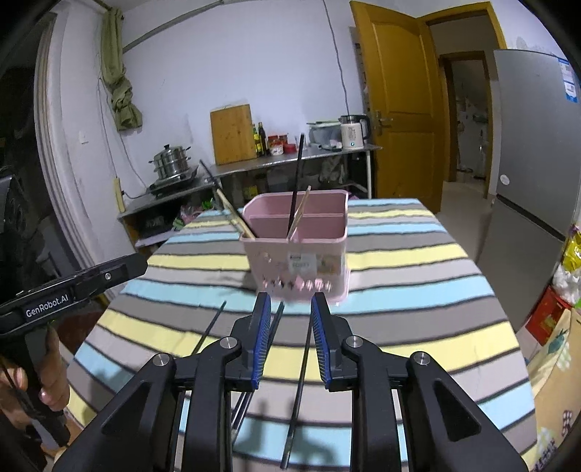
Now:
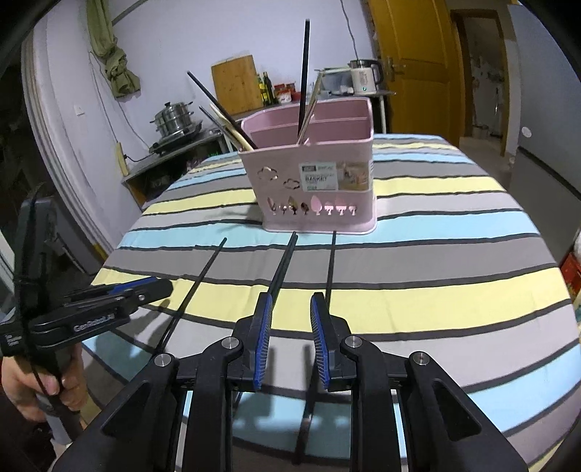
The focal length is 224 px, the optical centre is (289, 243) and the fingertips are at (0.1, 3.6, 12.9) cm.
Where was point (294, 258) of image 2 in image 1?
[281, 323]
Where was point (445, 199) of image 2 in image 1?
[408, 271]
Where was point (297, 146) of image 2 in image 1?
[287, 241]
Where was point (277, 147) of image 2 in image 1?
[271, 240]
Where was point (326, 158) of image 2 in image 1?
[309, 251]
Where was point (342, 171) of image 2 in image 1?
[320, 261]
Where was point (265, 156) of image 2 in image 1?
[261, 245]
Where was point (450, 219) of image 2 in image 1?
[409, 290]
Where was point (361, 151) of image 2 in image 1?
[336, 248]
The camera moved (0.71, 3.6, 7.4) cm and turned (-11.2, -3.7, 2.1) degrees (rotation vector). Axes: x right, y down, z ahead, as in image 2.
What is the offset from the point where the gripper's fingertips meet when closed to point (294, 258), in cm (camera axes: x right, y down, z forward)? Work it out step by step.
In image 1: (281, 323)
Lens distortion: too large to triangulate
Depth ≈ 24.3 cm
Right of the camera = (x − centre x) × depth ÷ focal length = (294 − 289) × 24.3 ÷ 224 = 0.5 cm
Down from the camera = (y − centre y) × depth ÷ focal length = (258 − 243) × 24.3 ÷ 224 = 1.6 cm
Offset = (right, down, depth) − fingertips = (0.5, 1.6, 24.3) − (0.1, 3.6, 12.9) = (0.4, -2.0, 11.4) cm
Between the fingers? no
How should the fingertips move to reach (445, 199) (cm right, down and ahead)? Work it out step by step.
In image 1: (408, 271)
Lens distortion: too large to triangulate
Depth ≈ 25.1 cm
Right of the camera ≈ 21.6 cm
Down from the camera ≈ -6.2 cm
Offset = (right, down, depth) − fingertips = (21.6, -6.2, 25.1) − (0.1, 3.6, 12.9) = (21.5, -9.8, 12.2) cm
Between the fingers? no
